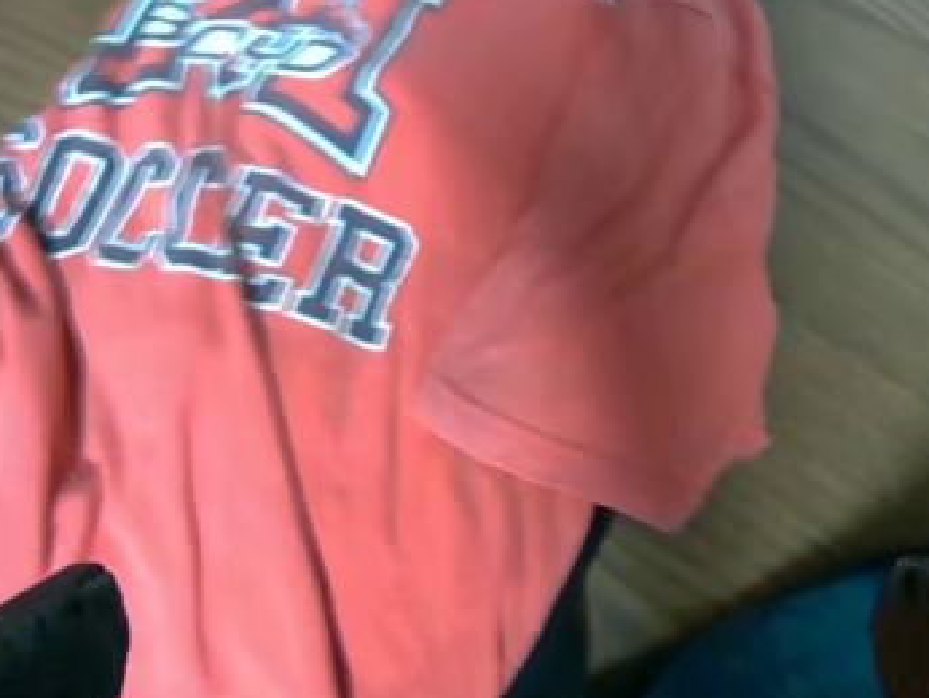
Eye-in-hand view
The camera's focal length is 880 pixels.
Q1. Where does the T-shirt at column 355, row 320 sit, left or right, with respect to the gripper?
A1. left

Q2. How far does the hand need to go straight ahead to be even with the T-shirt? Roughly is fine.
A2. 21 cm

